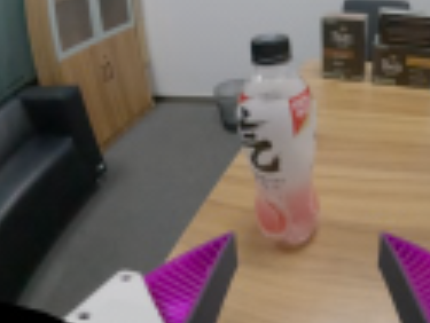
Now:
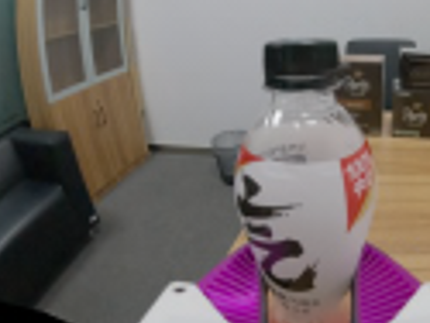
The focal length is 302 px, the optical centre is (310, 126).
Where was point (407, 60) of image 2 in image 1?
[385, 19]
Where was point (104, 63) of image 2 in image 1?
[111, 20]
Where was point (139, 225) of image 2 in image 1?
[145, 170]
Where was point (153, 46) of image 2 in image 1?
[158, 1]
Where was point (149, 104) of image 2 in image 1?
[154, 57]
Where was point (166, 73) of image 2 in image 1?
[171, 27]
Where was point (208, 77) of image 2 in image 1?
[211, 29]
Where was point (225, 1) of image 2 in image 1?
out of view
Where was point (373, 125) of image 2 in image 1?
[355, 72]
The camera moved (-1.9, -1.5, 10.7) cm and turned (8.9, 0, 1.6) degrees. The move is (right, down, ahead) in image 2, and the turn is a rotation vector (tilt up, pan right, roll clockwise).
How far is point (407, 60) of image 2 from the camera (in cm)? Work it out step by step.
Match in image 1: (385, 19)
Lens distortion: too large to triangulate
Depth by eye: about 52.1 cm
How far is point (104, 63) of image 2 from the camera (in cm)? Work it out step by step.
Match in image 1: (111, 20)
Lens distortion: too large to triangulate
Depth by eye: about 166.8 cm
